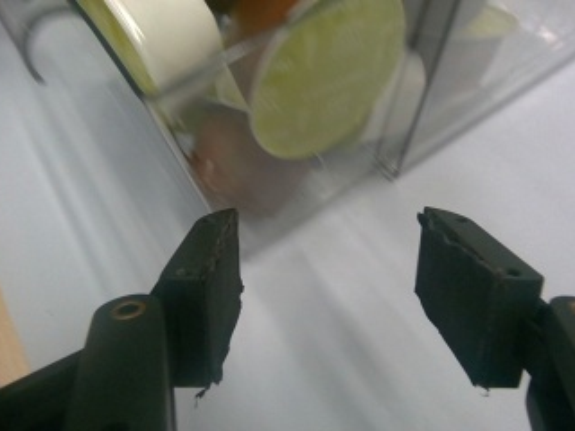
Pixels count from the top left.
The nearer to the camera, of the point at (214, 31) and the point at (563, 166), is the point at (214, 31).
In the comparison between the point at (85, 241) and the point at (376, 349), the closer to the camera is the point at (376, 349).
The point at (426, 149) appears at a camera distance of 7.4 inches.
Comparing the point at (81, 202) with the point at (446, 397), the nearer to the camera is the point at (446, 397).
